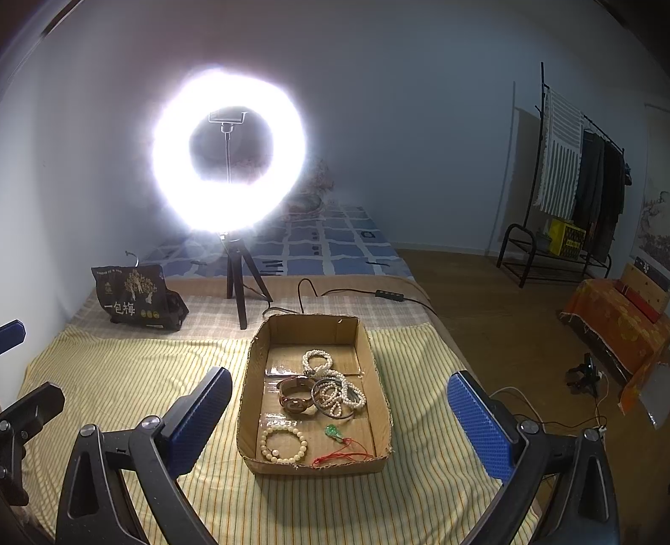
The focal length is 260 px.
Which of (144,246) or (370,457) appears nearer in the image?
(370,457)

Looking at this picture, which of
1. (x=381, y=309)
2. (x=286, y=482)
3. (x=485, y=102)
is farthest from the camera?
(x=485, y=102)

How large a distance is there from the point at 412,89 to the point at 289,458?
76.14 inches

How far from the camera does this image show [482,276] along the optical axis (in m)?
1.59

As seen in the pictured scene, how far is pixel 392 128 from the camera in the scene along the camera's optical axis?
151.3 centimetres

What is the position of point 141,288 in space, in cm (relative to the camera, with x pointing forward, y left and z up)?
(43.0, 40.0, -2.5)

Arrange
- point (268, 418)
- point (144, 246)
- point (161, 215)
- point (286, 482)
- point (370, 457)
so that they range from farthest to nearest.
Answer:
point (161, 215), point (144, 246), point (268, 418), point (370, 457), point (286, 482)

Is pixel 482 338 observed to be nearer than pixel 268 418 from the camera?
No

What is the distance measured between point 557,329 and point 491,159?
4.335 ft

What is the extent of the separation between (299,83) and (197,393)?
1776 mm

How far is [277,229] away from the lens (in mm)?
1141

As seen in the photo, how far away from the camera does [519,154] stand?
5.198 ft

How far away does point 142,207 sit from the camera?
2.697 ft

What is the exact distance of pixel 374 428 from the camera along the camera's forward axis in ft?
0.99

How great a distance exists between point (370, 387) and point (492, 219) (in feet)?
6.72

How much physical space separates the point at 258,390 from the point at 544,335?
4.585ft

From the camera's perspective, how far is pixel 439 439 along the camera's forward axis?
11.44 inches

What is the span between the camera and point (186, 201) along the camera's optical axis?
0.42 metres

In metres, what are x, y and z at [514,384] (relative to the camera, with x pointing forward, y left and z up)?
(0.762, -0.697, -0.416)

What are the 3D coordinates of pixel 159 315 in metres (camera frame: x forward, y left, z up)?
(0.442, 0.361, -0.082)

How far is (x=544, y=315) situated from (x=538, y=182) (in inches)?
37.61

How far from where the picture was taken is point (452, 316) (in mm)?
1169
